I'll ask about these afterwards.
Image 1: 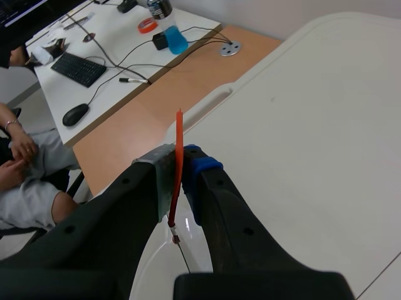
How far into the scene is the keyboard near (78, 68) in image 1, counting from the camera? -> 104cm.
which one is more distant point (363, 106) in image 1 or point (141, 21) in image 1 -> Point (141, 21) in image 1.
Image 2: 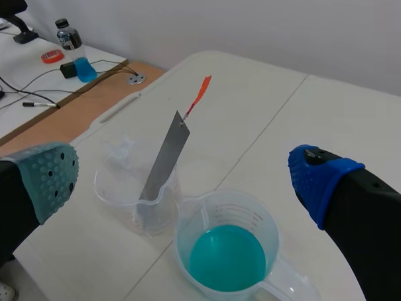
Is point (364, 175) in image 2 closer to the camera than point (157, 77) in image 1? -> Yes.
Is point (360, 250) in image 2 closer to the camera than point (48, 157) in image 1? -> Yes.
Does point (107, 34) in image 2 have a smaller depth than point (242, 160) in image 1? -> No.
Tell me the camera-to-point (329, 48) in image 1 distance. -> 34cm.
